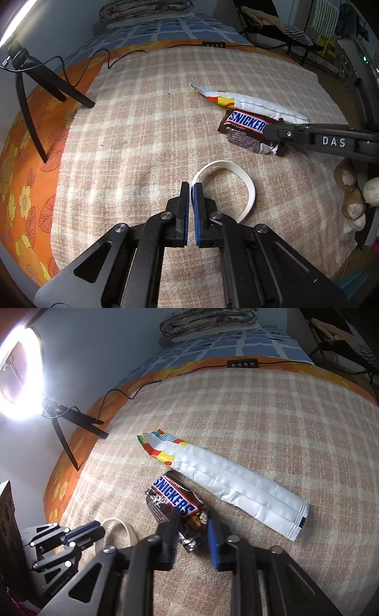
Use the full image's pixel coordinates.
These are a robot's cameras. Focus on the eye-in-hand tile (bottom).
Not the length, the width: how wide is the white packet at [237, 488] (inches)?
Approximately 1.3 in.
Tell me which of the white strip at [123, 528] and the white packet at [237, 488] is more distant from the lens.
The white strip.
